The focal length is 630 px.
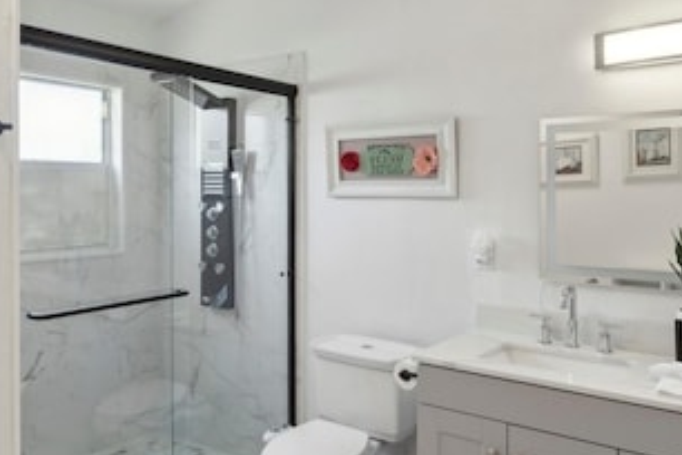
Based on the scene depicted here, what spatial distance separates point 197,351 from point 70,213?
0.91m

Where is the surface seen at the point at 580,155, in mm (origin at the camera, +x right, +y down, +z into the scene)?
(836, -261, 2297)

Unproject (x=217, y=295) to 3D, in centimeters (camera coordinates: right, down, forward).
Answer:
(-62, 33, 306)

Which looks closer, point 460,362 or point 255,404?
point 460,362

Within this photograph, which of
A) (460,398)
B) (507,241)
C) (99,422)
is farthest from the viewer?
(99,422)

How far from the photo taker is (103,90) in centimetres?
265

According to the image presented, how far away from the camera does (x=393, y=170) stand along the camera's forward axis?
2.69m

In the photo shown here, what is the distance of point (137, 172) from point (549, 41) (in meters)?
1.85

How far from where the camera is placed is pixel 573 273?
2330mm

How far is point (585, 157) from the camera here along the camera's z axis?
2291mm

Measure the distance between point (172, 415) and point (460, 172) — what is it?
1.77 metres

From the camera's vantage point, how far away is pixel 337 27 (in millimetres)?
2824

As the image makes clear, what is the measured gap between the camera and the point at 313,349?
2706 mm

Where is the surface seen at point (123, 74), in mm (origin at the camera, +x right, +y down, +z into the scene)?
(-947, -663, 2623)

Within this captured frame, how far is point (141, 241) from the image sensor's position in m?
2.89

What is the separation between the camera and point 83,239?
275 centimetres

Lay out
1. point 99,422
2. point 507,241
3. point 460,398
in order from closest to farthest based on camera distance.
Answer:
point 460,398, point 507,241, point 99,422

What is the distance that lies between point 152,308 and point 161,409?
490mm

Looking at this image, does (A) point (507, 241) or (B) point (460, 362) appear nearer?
(B) point (460, 362)

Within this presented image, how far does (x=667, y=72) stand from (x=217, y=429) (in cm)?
245

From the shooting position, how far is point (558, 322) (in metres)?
2.37

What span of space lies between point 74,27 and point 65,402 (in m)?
1.78

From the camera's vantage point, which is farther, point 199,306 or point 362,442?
point 199,306
